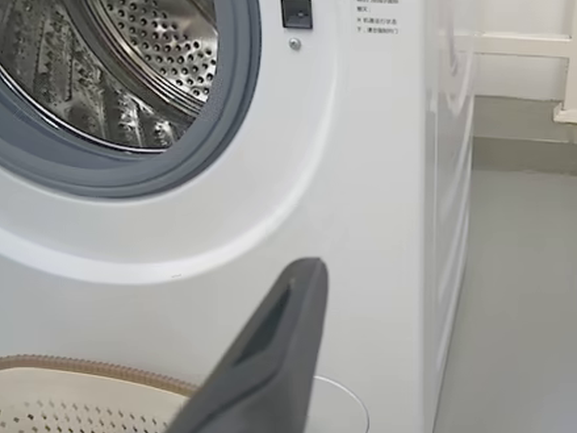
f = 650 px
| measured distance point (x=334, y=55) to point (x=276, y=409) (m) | 0.397 |
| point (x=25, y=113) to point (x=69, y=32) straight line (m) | 0.192 |
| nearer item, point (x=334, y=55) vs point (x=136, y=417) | point (x=334, y=55) |
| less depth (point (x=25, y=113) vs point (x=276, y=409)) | point (x=276, y=409) |
